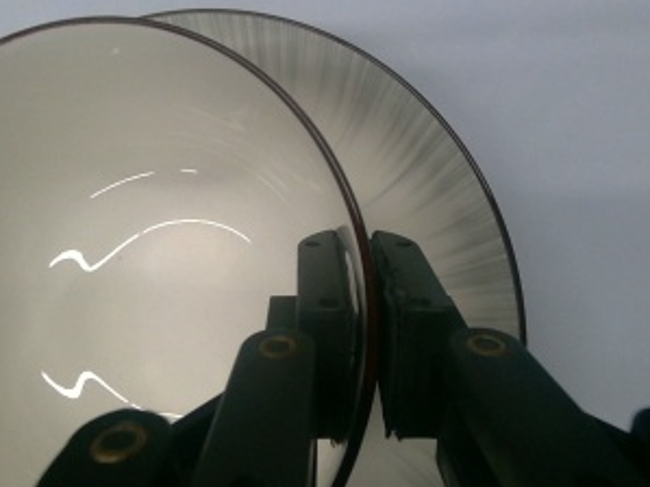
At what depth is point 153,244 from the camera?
139 mm

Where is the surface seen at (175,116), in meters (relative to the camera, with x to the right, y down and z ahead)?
(-0.035, -0.030, 0.108)

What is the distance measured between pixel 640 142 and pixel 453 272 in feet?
0.239

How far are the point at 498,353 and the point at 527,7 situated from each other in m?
0.131

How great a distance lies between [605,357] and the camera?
0.454 ft

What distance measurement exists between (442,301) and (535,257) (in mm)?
82

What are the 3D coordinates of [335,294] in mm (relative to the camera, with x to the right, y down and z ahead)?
(2, 8, 78)

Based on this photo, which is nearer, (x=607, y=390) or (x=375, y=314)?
(x=375, y=314)

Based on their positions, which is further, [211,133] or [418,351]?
[211,133]

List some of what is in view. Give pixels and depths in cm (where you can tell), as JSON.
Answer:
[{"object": "plate", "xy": [442, 161]}, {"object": "bowl", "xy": [75, 248], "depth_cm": 13.7}]

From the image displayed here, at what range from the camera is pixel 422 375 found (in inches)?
2.98

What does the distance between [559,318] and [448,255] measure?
0.042 meters

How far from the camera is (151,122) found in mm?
111

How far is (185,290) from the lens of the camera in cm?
14.0

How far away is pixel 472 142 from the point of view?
0.492ft

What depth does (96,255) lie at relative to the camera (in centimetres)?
13.9

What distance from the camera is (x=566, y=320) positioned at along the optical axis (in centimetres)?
14.1

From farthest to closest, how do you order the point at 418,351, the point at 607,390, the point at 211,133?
the point at 607,390, the point at 211,133, the point at 418,351
